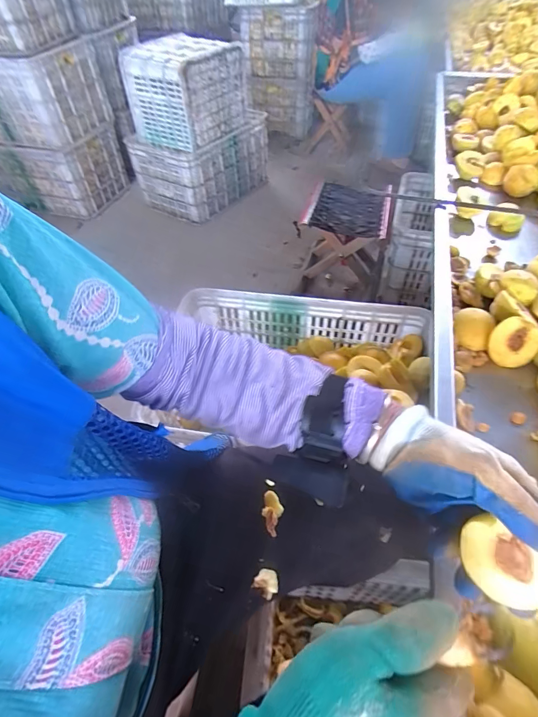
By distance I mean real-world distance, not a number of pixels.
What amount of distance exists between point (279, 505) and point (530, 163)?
905mm

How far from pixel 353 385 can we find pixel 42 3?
166.5cm

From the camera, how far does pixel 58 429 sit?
0.702 feet

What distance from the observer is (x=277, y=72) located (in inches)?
73.77

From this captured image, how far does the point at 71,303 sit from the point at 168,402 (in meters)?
0.133

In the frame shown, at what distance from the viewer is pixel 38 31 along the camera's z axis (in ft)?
3.900

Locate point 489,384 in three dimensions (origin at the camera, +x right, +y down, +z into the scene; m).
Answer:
(0.292, 0.035, 0.493)

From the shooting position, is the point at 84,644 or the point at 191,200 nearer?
the point at 84,644

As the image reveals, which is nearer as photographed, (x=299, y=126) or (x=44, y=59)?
(x=44, y=59)

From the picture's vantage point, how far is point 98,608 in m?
0.214

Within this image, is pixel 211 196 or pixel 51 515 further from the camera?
pixel 211 196

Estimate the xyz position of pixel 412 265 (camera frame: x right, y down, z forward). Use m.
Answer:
(0.395, -0.256, 1.021)

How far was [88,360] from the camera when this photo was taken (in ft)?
0.817

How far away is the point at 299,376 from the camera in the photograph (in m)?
0.312

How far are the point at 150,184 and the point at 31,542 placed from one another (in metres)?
1.581

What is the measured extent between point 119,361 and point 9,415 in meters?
0.088

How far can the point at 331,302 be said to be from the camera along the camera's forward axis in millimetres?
782

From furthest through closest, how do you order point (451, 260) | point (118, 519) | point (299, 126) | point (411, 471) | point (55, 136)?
point (299, 126) → point (55, 136) → point (451, 260) → point (411, 471) → point (118, 519)

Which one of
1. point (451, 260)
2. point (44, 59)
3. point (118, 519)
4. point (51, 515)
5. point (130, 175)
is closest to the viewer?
point (51, 515)

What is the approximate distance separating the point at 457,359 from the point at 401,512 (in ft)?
0.738

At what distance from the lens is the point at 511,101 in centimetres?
98.0

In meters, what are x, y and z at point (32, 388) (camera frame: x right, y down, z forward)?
(-0.126, 0.016, 0.199)

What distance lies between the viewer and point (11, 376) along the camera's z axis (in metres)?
0.188
